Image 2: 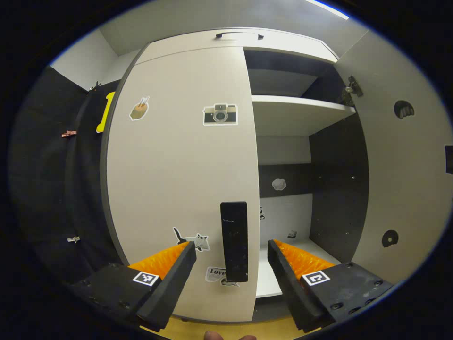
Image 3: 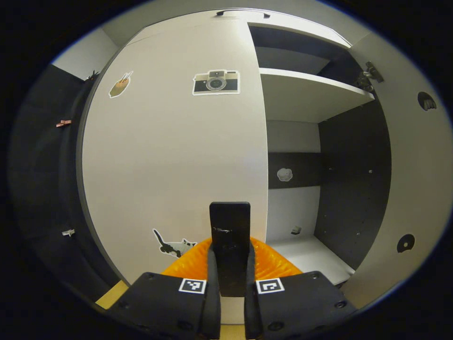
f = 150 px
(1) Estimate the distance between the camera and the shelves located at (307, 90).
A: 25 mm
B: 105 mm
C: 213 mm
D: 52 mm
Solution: C: 213 mm
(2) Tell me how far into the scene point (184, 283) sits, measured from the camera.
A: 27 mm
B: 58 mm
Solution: B: 58 mm
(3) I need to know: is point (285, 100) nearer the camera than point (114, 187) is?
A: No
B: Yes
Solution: A: No
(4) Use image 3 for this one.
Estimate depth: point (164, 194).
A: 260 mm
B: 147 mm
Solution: B: 147 mm
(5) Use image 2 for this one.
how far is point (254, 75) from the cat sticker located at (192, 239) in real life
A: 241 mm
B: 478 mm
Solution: B: 478 mm
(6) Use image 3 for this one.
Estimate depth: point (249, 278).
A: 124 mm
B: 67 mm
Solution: B: 67 mm
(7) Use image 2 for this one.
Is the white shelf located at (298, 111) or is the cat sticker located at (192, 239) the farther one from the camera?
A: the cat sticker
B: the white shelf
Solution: B: the white shelf
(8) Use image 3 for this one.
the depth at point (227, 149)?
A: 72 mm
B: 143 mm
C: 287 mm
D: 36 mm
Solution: B: 143 mm
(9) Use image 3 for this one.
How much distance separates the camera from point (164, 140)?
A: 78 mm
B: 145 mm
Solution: B: 145 mm
